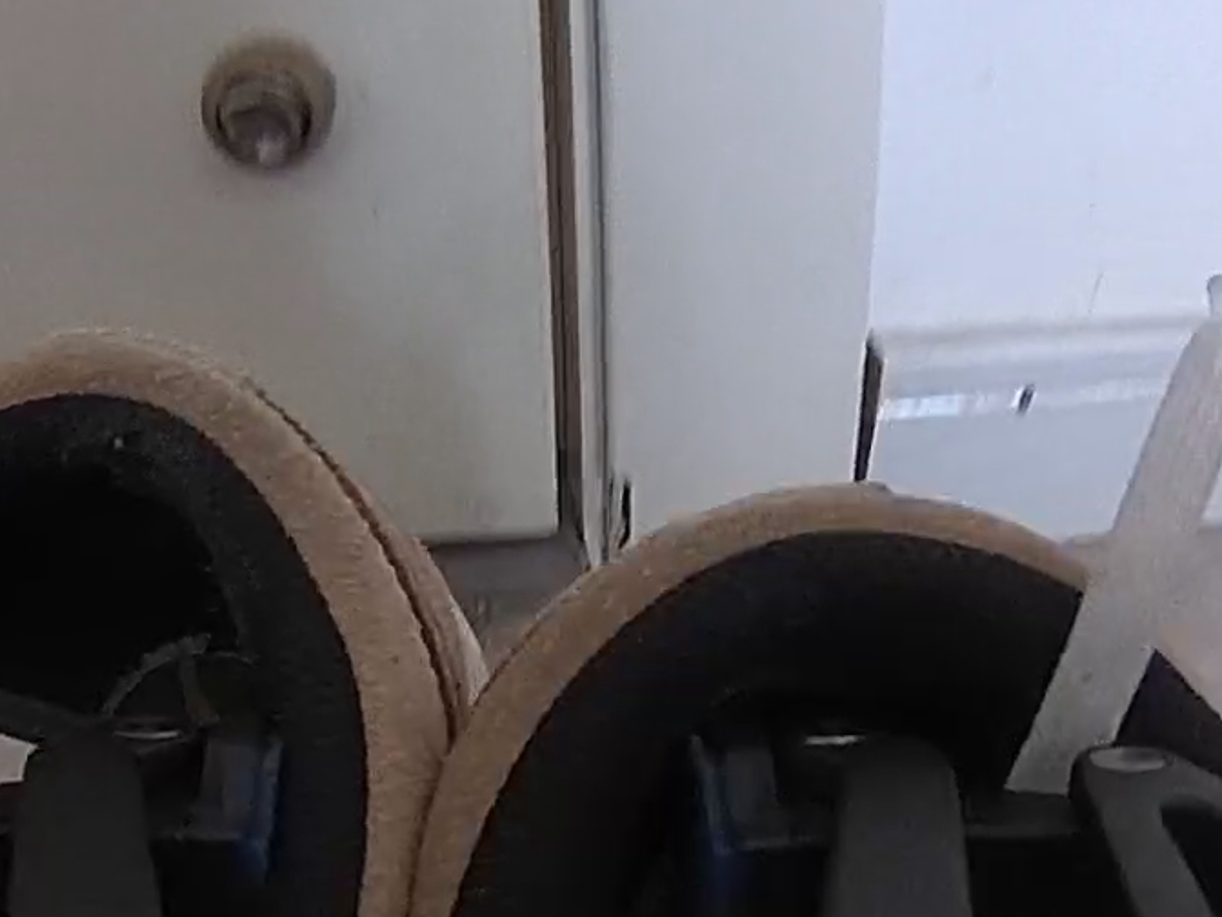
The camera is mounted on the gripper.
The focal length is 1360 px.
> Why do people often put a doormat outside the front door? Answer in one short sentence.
It lets people wipe dirt off their shoes before coming inside.
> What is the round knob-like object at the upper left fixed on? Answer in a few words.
On a pale, flat panel
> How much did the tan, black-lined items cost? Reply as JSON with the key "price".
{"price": "cannot tell from the photo"}
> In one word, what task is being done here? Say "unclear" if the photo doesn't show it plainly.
Unclear
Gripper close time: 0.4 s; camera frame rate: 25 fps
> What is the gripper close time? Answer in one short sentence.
The gripper close time is 0.4 s.
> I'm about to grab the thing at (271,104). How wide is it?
Roughly 1.2 in
